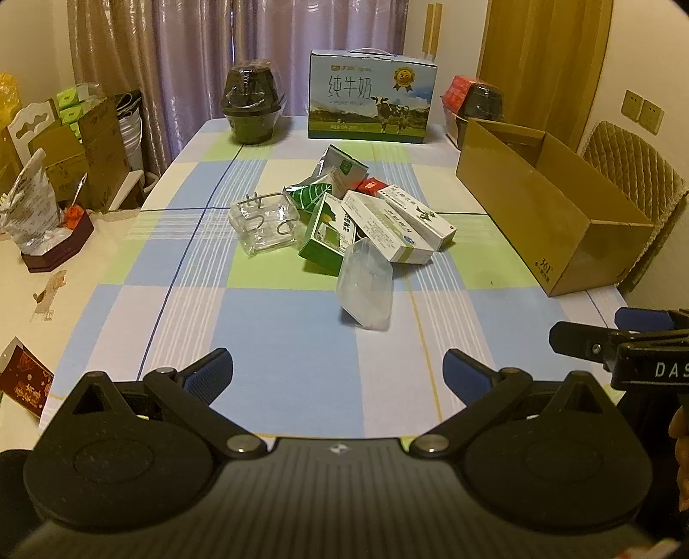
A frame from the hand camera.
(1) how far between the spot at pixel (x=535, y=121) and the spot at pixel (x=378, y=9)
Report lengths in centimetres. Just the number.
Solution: 92.7
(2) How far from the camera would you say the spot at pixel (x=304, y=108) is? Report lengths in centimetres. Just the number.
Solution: 148.9
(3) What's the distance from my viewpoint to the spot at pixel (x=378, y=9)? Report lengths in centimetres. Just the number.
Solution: 112.8
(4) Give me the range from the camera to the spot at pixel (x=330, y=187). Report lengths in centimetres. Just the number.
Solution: 46.8
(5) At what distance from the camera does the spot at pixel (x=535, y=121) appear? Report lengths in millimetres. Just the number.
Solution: 822
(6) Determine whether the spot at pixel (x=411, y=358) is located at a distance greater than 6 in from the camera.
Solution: yep
